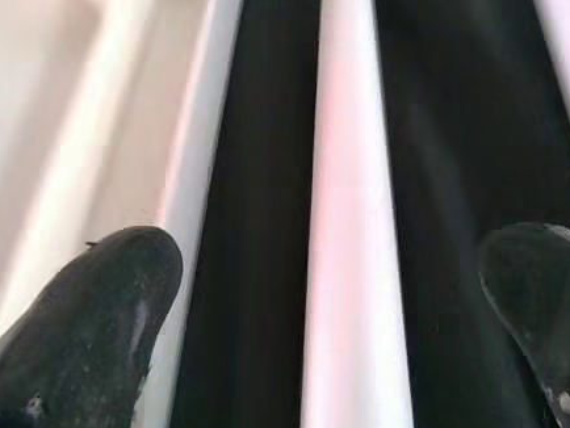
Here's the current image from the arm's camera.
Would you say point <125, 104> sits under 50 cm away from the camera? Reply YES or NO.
YES
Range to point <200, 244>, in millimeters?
That's 162 mm.
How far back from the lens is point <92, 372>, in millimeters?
Its depth is about 66 mm.
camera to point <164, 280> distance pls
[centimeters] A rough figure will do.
About 9 cm from the camera.
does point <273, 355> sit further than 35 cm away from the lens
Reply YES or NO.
NO
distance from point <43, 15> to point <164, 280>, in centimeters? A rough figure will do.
Approximately 19 cm.
